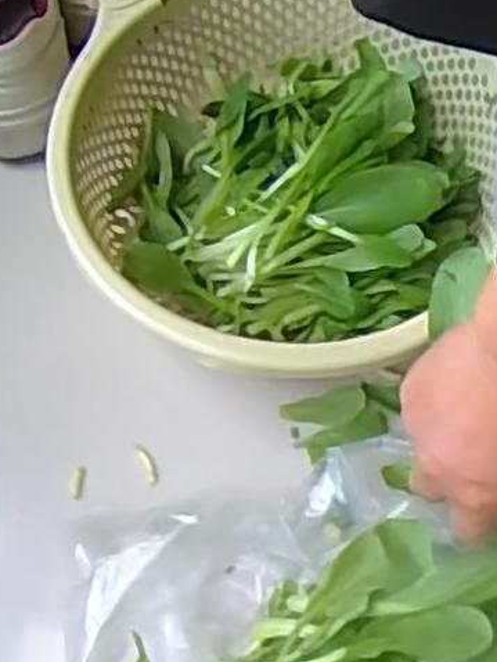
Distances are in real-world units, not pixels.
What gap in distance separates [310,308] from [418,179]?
102mm

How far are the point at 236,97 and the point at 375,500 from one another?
0.978ft

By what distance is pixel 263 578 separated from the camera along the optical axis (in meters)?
0.566

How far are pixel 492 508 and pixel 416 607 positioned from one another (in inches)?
2.94

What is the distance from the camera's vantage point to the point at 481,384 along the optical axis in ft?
1.485

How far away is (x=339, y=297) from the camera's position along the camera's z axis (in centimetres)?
60.2

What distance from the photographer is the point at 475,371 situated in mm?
453

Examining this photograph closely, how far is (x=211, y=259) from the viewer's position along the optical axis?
1.994 ft

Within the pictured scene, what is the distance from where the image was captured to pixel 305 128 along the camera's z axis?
2.218ft

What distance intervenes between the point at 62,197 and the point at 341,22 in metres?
0.248

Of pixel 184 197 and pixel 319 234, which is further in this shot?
pixel 184 197

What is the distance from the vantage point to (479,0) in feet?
1.736

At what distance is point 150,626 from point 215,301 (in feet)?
0.625

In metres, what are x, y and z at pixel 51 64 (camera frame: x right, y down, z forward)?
(-0.133, -0.180, 0.651)

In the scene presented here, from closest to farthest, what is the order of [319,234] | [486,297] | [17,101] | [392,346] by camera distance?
[486,297], [392,346], [319,234], [17,101]

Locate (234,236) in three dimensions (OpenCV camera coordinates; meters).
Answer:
(-0.008, -0.058, 0.603)

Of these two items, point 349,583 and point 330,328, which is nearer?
point 349,583

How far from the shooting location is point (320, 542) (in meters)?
0.568

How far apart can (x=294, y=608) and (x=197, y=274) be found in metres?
0.203

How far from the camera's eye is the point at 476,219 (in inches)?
25.00

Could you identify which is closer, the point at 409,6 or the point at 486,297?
the point at 486,297

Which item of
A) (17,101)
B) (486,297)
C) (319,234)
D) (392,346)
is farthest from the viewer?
(17,101)

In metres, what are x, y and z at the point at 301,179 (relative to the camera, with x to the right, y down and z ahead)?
(0.033, -0.095, 0.611)
